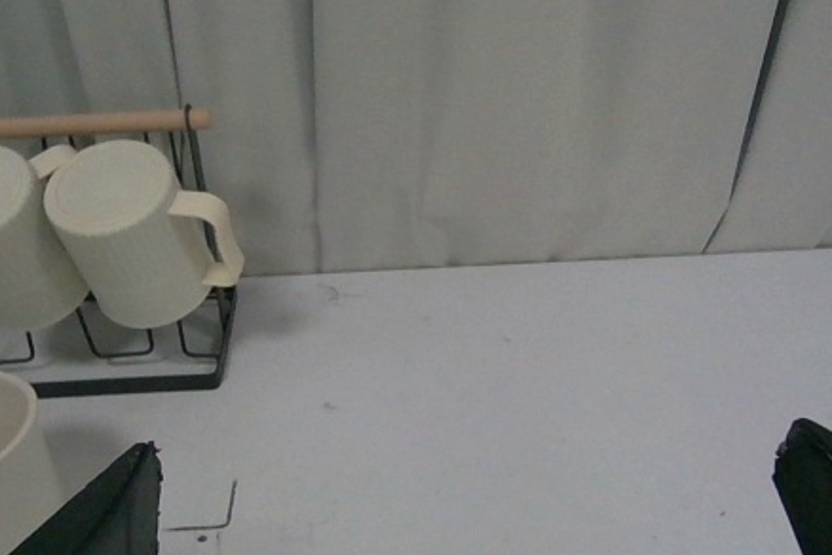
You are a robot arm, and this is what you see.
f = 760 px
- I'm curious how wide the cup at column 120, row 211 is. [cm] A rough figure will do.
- about 8 cm
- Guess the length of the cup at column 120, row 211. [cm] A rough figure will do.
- about 12 cm
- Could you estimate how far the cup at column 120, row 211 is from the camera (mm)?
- about 422 mm
